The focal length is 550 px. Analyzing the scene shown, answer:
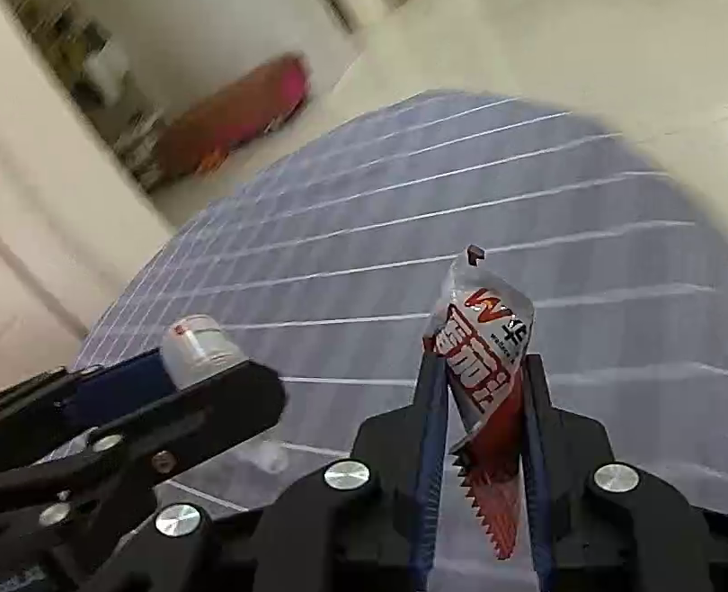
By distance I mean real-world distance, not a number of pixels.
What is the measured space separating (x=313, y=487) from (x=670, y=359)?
0.478ft

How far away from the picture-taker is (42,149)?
1576 mm

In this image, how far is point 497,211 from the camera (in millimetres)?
276

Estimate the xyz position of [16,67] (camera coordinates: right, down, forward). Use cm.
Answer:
(-120.6, -68.7, 147.1)

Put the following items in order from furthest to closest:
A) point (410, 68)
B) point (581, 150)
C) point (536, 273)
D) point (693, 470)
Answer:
point (410, 68)
point (581, 150)
point (536, 273)
point (693, 470)

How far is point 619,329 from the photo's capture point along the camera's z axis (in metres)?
0.190

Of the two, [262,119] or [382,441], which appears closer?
[382,441]

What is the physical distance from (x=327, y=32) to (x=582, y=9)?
5.318 feet

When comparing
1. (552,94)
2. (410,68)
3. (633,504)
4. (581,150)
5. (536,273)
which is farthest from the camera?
(410,68)

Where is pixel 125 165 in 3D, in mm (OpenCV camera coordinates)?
(-1704, -841, 3559)

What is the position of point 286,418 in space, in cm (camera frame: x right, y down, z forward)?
(-3.9, 5.9, 26.3)

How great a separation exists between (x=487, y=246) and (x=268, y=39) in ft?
10.423

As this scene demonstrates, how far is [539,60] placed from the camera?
77.28 inches

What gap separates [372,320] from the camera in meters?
0.274

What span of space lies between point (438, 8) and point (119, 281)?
8.754ft

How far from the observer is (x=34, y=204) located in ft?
5.138

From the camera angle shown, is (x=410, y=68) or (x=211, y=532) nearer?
(x=211, y=532)

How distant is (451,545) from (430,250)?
0.156 meters

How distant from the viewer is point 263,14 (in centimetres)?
290.5

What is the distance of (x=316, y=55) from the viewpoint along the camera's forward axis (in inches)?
121.33

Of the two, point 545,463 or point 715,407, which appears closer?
point 545,463

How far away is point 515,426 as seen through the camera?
4.30 inches

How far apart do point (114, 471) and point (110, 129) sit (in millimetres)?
4012
